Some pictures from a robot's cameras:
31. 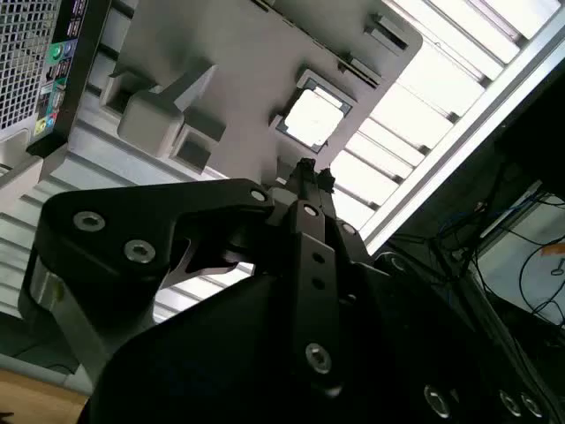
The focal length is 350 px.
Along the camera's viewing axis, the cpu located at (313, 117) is 12 inches out.
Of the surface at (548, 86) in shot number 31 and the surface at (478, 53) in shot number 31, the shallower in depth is the surface at (478, 53) in shot number 31.
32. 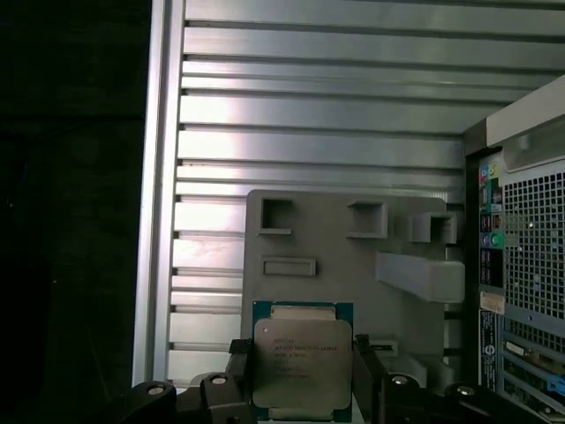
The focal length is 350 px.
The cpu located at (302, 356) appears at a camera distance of 6 inches.
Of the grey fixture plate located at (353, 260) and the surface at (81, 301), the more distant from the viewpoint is the surface at (81, 301).
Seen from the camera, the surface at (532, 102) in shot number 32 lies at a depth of 11 inches.
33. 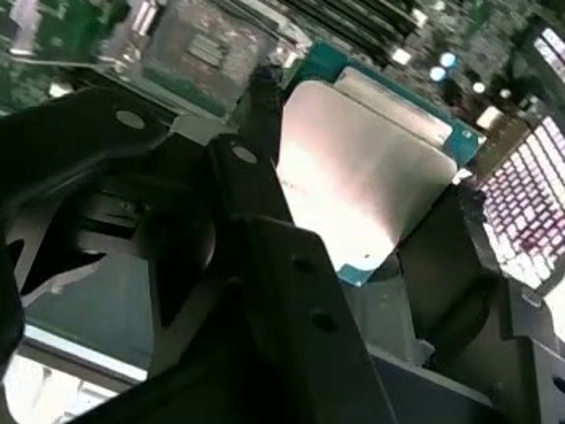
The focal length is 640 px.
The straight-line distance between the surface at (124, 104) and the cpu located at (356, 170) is 2 inches.
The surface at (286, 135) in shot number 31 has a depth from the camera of 13 inches.
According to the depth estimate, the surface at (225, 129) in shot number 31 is 13 inches from the camera.
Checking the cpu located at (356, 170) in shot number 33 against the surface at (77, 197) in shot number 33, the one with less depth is the surface at (77, 197) in shot number 33.
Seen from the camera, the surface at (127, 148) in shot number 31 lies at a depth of 14 inches.
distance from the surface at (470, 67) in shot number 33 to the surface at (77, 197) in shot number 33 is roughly 12 inches
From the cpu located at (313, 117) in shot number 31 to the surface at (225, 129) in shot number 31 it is 3 inches.
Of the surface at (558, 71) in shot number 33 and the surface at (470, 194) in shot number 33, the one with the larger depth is the surface at (558, 71) in shot number 33.
